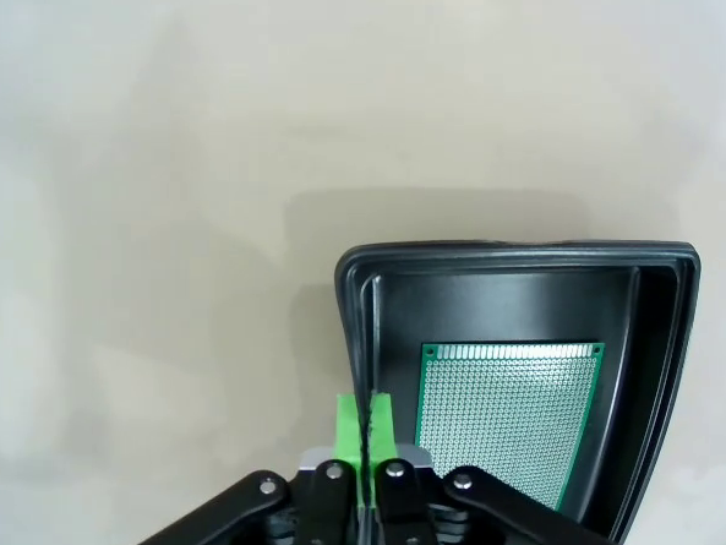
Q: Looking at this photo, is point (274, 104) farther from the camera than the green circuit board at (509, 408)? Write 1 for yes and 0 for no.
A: 0
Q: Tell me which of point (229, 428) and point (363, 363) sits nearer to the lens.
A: point (363, 363)
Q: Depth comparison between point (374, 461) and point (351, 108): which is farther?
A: point (351, 108)
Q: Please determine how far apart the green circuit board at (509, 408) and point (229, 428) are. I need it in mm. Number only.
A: 121
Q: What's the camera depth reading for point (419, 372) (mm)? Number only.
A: 170
